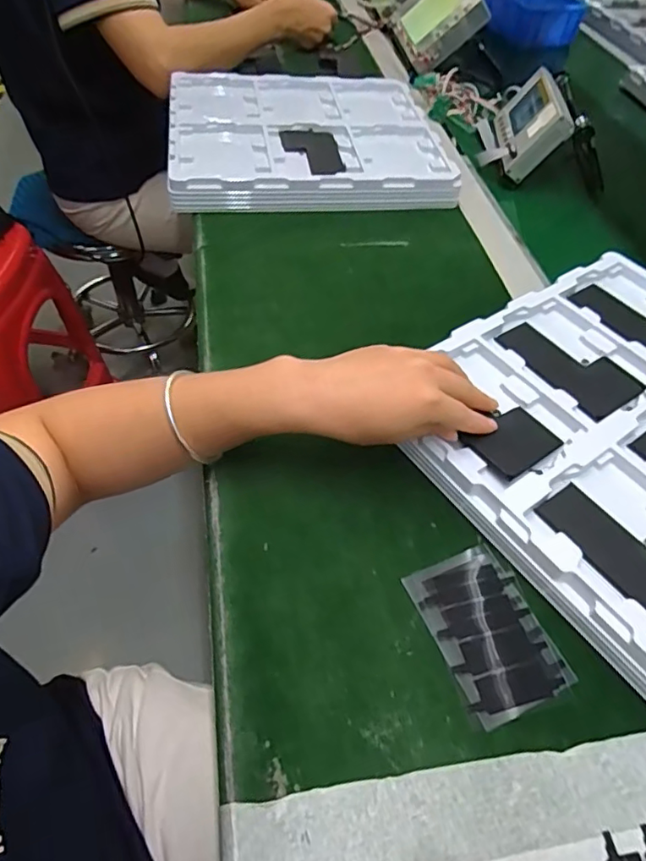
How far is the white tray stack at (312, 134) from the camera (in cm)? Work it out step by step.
Edge pixels: (167, 170), (460, 170)
Real span ≈ 37.6 cm
Apparent span = 460 − 167 = 293 px
Focal length ≈ 550 px
Distance from the camera = focal length × real span ÷ apparent span = 550 × 37.6 ÷ 293 = 70.6 cm
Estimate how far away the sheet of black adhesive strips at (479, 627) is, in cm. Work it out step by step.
Edge pixels: (449, 558), (533, 709)
Real span ≈ 10.5 cm
Apparent span = √((533 − 449)² + (709 − 558)²) = 173 px
Distance from the camera = focal length × real span ÷ apparent span = 550 × 10.5 ÷ 173 = 33.4 cm
